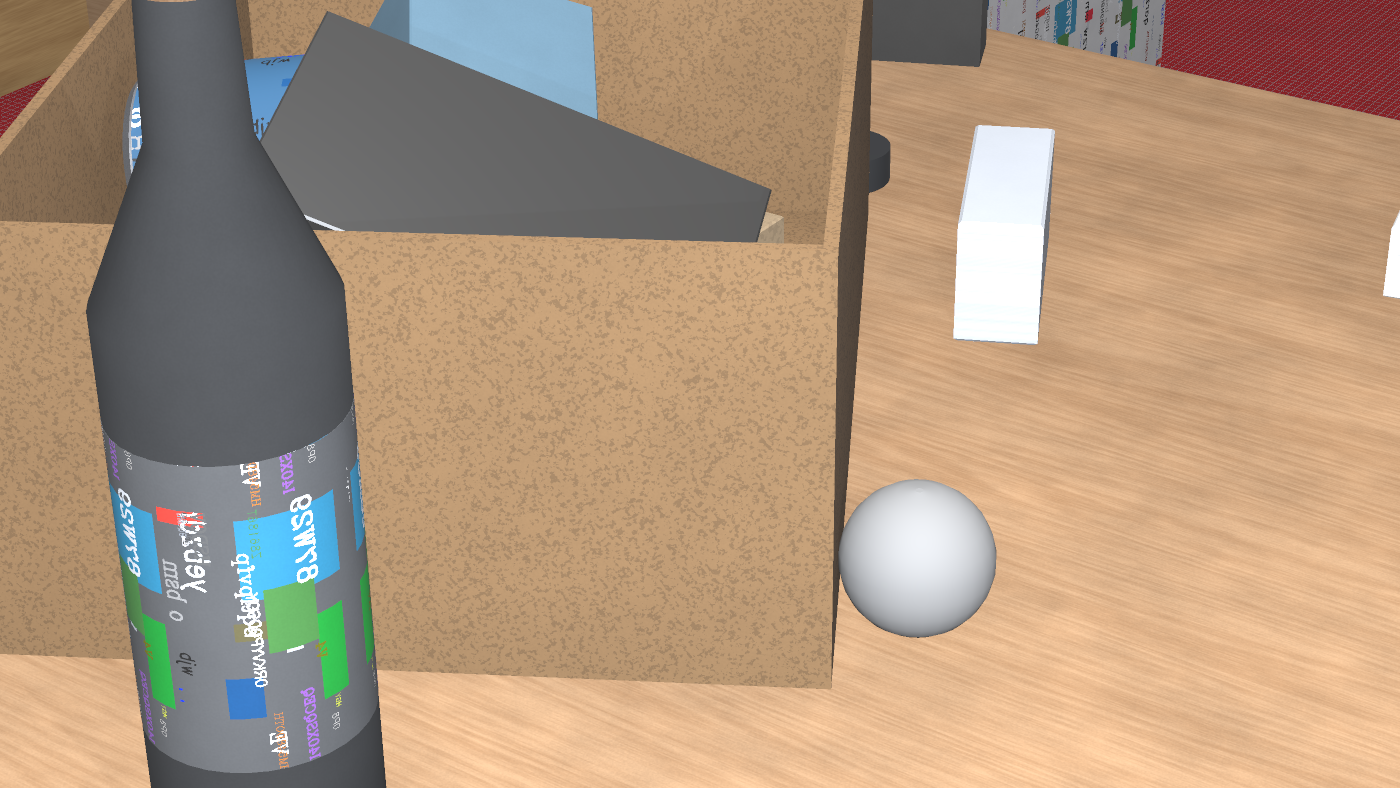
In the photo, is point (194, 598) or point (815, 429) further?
point (815, 429)

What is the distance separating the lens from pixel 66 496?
2.992 feet

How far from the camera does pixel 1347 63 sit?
383.4cm

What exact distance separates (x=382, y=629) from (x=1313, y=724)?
1.067 feet

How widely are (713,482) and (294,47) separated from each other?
459mm

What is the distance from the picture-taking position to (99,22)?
1.031 metres

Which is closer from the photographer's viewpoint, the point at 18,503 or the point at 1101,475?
the point at 18,503

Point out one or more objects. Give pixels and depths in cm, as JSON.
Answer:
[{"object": "ball", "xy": [917, 558], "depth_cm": 91.6}]

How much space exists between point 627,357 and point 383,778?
0.160 m

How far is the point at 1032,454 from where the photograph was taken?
106.6 cm

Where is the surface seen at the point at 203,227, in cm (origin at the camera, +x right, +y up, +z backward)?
(-14.1, 4.7, -74.4)

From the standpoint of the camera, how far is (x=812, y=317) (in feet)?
2.798

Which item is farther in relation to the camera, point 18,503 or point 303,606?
point 18,503

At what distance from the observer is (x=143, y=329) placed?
74.9 cm

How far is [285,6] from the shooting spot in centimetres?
124.2

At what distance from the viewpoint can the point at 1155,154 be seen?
1332mm

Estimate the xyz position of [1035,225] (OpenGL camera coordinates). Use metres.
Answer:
(0.143, 0.072, -1.122)

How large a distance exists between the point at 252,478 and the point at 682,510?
177mm
